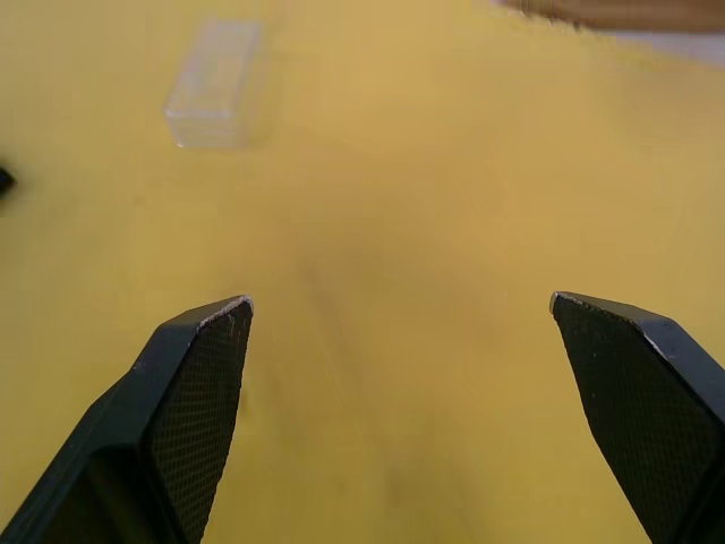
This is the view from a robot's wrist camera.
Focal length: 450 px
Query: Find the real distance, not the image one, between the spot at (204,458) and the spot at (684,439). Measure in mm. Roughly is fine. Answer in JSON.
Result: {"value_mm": 71}
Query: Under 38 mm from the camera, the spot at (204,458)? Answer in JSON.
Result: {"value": false}
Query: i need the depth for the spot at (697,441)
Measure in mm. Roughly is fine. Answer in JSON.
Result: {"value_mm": 60}
